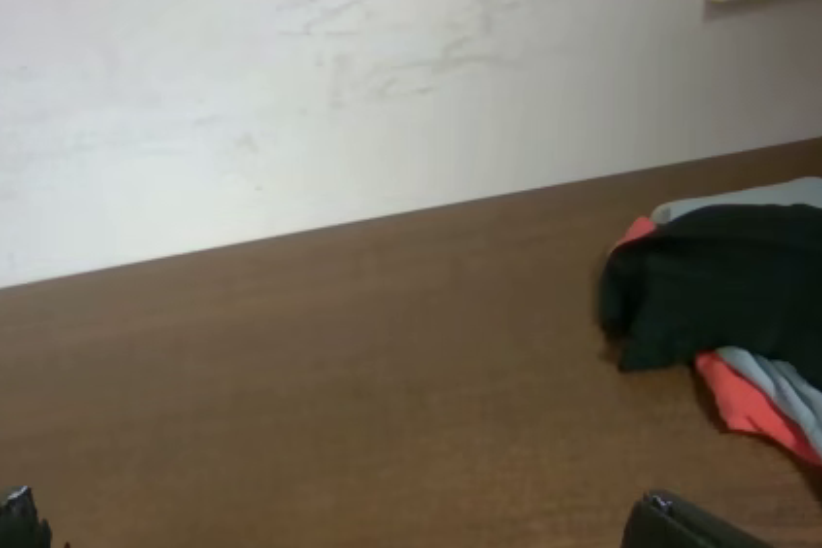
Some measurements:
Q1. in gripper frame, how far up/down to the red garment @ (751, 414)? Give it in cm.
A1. down by 11.0 cm

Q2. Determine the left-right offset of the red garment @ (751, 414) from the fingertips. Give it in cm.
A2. right by 20.2 cm

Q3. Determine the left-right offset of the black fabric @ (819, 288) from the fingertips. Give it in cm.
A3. right by 26.2 cm

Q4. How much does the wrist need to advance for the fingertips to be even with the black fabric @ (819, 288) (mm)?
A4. 238 mm

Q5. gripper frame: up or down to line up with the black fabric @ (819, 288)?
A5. down

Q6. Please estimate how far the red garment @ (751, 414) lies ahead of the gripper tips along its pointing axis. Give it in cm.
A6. 18.0 cm

